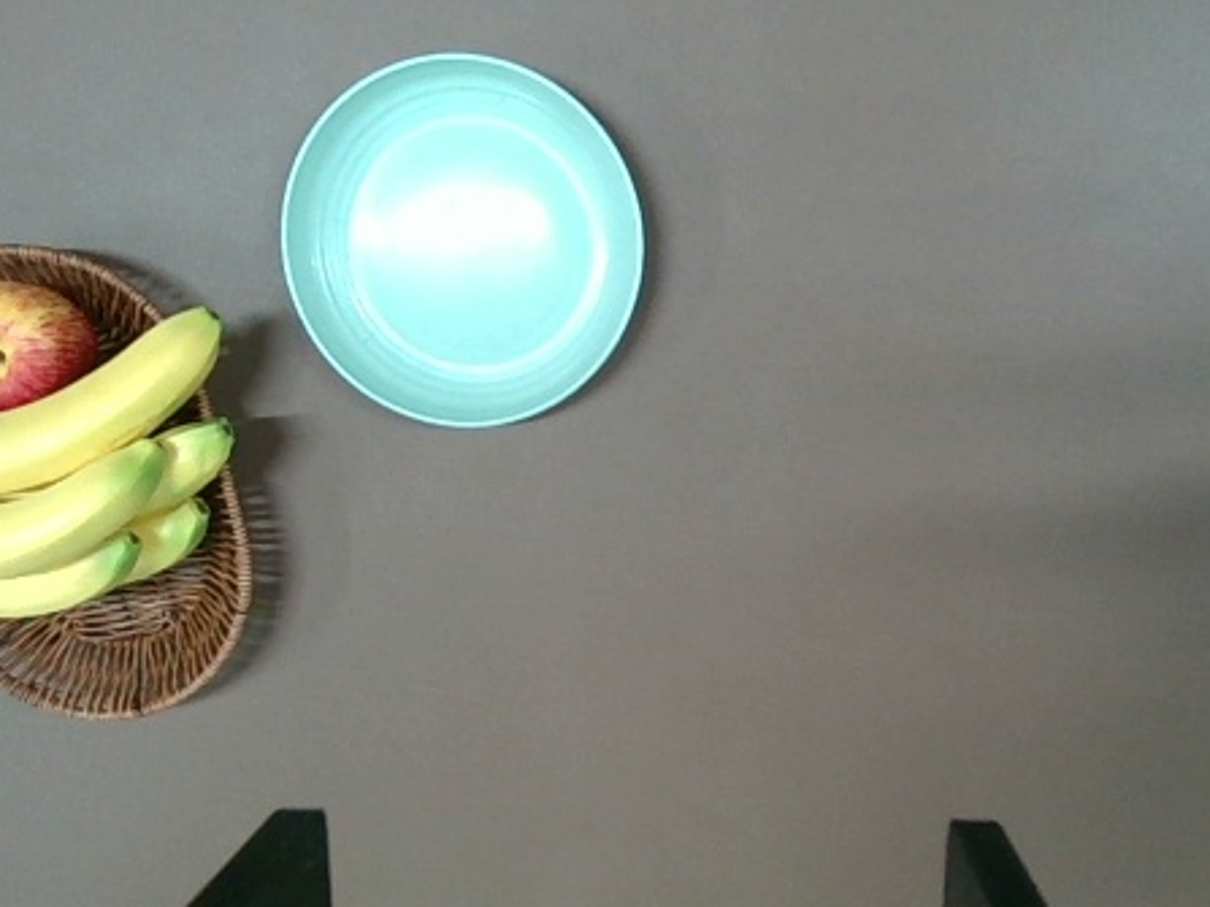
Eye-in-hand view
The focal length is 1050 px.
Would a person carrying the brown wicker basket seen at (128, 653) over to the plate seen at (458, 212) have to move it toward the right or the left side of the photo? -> right
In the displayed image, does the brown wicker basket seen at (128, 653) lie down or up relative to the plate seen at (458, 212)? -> down
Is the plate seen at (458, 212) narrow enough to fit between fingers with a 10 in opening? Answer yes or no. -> yes
